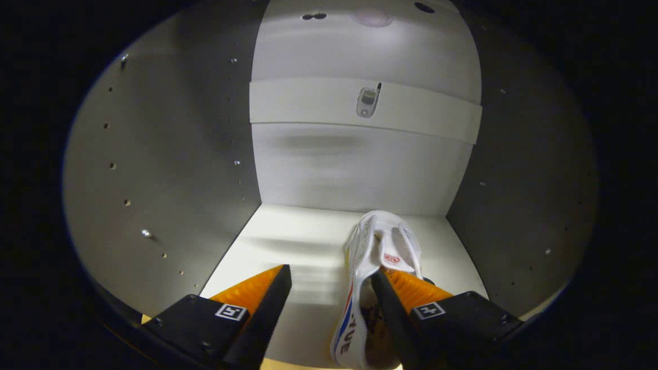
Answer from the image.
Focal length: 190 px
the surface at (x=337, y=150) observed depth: 25.2 cm
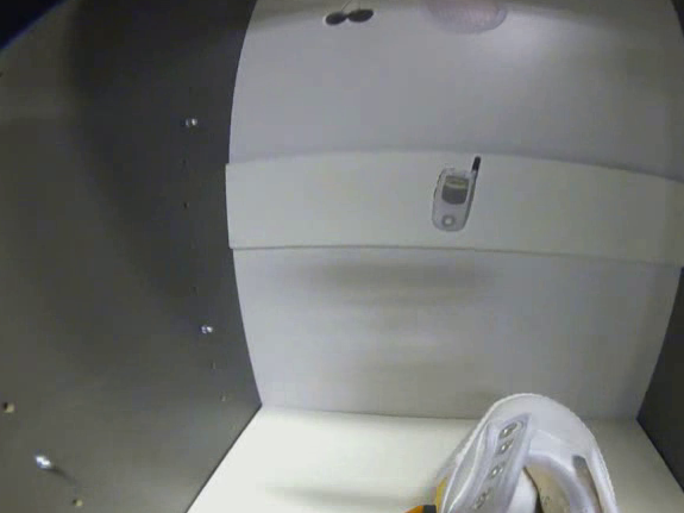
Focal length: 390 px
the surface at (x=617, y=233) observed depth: 22.0 cm
